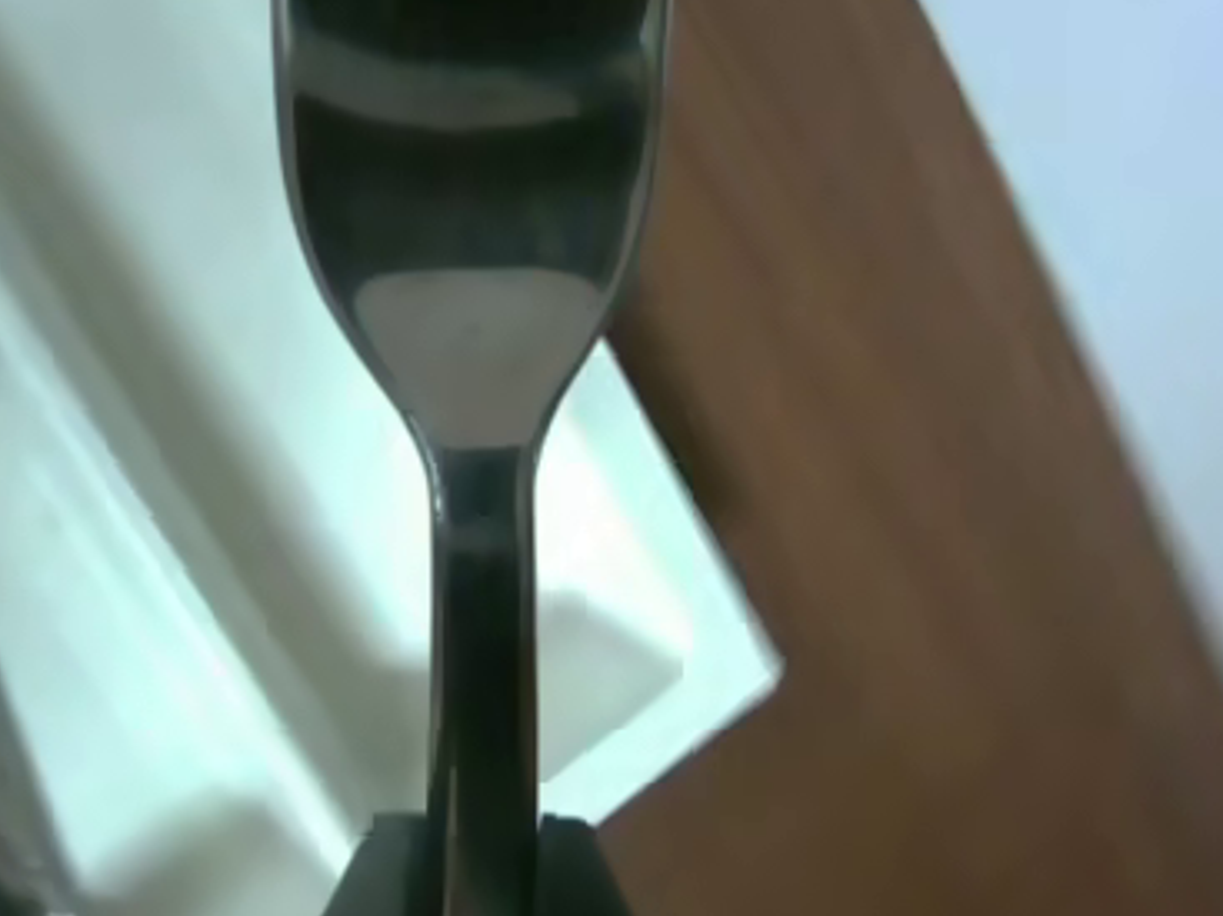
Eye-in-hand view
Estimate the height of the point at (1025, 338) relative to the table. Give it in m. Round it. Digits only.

0.00

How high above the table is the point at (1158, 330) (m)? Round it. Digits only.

0.03

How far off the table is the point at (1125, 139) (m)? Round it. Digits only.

0.05

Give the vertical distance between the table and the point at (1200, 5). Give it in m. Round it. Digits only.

0.09

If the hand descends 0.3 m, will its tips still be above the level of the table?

No

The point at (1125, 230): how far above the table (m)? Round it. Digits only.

0.04

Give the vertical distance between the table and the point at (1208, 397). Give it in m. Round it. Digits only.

0.04

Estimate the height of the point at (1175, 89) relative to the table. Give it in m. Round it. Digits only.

0.07

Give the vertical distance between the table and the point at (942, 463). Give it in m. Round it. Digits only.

0.00

